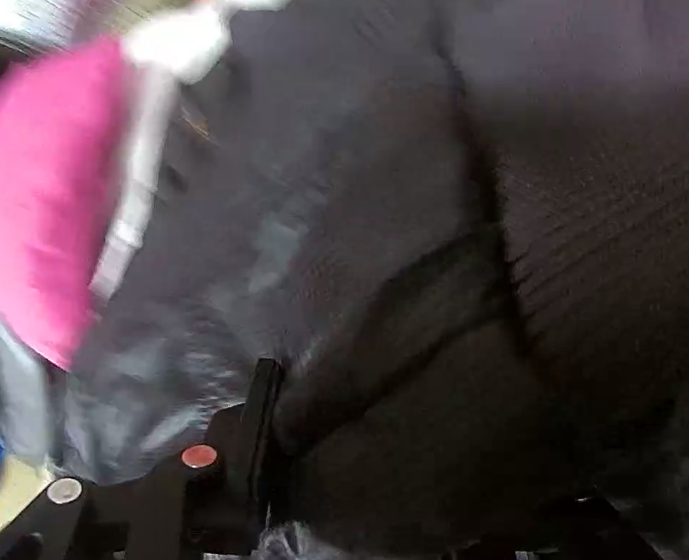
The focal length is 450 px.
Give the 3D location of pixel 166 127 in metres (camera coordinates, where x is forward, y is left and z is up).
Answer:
(0.301, 0.133, 0.114)

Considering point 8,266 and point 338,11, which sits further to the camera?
point 8,266

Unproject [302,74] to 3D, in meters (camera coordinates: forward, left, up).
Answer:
(0.163, 0.016, 0.081)

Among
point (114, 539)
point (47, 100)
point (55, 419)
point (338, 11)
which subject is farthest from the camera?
point (55, 419)

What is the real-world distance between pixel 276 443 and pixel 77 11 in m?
0.96

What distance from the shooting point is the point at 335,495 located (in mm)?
85

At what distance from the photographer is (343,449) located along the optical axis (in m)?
0.09

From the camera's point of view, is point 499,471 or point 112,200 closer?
point 499,471

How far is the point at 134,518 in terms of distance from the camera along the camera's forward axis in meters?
0.06

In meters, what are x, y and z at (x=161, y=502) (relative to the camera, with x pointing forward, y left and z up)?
(0.066, 0.031, -0.039)

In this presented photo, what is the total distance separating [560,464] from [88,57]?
44.9 centimetres

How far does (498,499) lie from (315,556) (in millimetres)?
44

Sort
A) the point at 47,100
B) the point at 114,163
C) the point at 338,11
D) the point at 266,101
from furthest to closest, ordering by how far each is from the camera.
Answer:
the point at 114,163
the point at 47,100
the point at 266,101
the point at 338,11

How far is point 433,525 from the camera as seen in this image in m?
0.08

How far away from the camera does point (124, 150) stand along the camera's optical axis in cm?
42.4

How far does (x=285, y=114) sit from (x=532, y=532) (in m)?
0.16

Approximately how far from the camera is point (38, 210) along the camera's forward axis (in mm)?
359

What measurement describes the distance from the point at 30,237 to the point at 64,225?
0.04 meters

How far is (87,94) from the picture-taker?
33.3cm

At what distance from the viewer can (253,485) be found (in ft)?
0.25

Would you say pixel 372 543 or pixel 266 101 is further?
pixel 266 101

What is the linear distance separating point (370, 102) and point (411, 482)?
0.341 ft

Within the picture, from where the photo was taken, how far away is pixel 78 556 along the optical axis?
5.5cm
